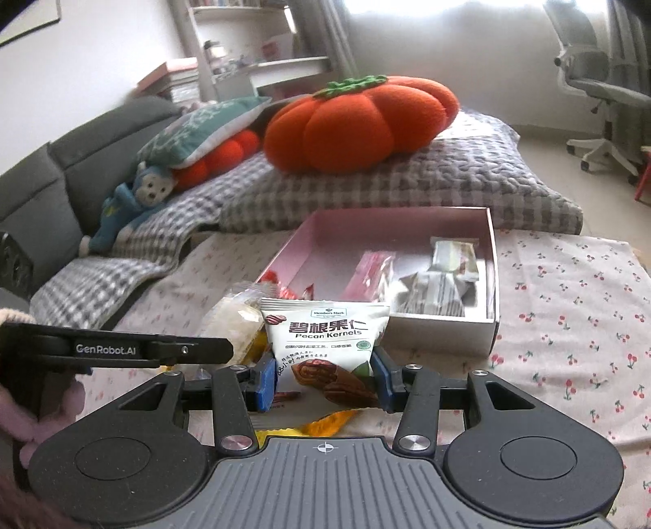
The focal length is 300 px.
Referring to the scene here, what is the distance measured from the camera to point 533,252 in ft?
1.053

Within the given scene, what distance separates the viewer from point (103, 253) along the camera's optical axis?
2.254ft

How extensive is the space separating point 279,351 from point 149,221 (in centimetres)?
67.1

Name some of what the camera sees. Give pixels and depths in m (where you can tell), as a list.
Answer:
- grey sofa [81, 155]: 0.732 m
- box [490, 261]
- office chair [594, 94]
- blue plush toy [134, 204]: 0.649 m
- white pecan kernel pouch [326, 338]: 0.131 m

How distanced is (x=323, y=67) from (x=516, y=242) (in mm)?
1972

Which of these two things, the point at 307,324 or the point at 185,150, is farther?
the point at 185,150

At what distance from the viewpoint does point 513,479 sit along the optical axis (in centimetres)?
3.9

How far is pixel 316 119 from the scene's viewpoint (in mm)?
426

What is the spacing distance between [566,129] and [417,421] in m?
2.466

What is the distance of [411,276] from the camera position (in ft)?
0.962

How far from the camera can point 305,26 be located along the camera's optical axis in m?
1.670

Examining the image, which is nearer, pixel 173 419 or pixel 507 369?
pixel 173 419

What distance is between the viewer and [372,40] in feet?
5.331

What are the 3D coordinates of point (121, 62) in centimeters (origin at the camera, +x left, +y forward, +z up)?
(97.3, 89.8, 103.6)

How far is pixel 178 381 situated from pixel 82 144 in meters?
1.173

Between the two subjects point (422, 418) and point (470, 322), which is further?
point (470, 322)

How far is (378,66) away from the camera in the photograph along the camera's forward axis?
68.75 inches

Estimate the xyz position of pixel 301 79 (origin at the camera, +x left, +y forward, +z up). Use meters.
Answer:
(0.160, 1.649, 1.302)
